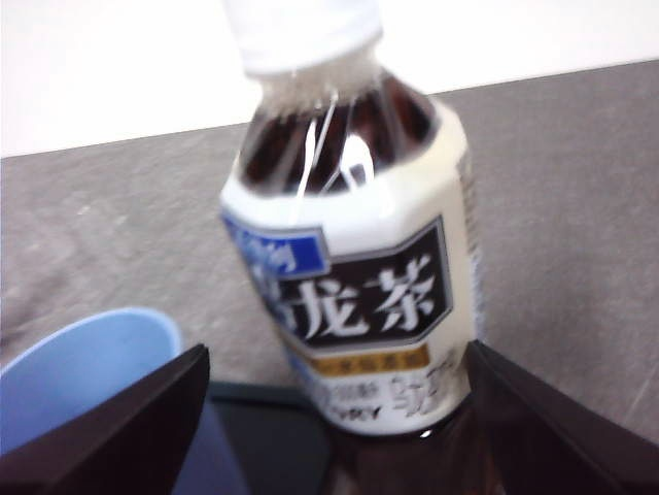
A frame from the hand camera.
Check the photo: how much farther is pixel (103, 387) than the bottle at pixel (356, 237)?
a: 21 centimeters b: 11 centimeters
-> b: 11 centimeters
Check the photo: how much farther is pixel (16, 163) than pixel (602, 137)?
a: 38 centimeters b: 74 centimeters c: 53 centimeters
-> a: 38 centimeters
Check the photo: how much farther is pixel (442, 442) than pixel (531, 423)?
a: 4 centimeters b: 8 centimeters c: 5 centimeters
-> c: 5 centimeters
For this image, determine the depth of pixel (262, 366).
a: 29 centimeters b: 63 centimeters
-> a: 29 centimeters
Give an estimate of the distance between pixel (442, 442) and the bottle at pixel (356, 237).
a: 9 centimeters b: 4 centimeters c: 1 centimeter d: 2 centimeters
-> a: 9 centimeters
